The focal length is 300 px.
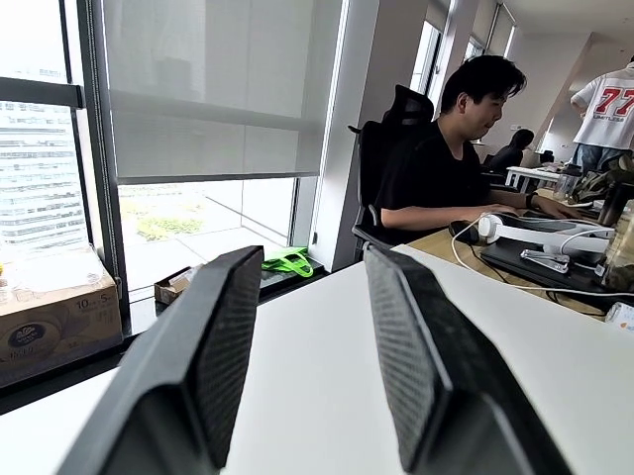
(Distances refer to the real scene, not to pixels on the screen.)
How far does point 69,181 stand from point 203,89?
576mm

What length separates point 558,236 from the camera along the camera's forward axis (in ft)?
1.969

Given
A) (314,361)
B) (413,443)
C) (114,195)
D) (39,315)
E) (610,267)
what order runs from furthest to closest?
1. (114,195)
2. (39,315)
3. (610,267)
4. (314,361)
5. (413,443)

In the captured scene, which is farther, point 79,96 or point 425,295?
point 79,96

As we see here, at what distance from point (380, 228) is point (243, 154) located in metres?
0.749

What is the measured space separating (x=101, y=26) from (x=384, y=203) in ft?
3.336

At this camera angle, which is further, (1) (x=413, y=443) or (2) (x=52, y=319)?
(2) (x=52, y=319)

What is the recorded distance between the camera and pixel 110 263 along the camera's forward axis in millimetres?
1096

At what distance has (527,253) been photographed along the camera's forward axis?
23.61 inches

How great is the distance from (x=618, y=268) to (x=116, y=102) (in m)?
1.336

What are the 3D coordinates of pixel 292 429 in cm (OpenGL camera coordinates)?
(-1.7, -13.7, -22.3)

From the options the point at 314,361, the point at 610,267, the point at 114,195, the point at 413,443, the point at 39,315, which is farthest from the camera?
the point at 114,195

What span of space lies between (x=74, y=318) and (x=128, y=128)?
630 mm

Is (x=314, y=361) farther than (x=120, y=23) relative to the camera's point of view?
No

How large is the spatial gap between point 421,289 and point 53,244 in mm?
1381

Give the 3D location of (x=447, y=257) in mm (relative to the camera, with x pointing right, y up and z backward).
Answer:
(271, -25, -614)

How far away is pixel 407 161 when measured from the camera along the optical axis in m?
1.047

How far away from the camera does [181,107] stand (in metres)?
1.128

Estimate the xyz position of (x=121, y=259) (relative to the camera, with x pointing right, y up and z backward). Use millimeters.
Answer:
(-717, -54, -1116)

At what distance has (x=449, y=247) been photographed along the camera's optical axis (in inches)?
26.55

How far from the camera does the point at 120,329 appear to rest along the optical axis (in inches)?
37.60

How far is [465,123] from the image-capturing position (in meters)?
1.046

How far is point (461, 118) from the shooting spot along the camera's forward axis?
1.045 meters
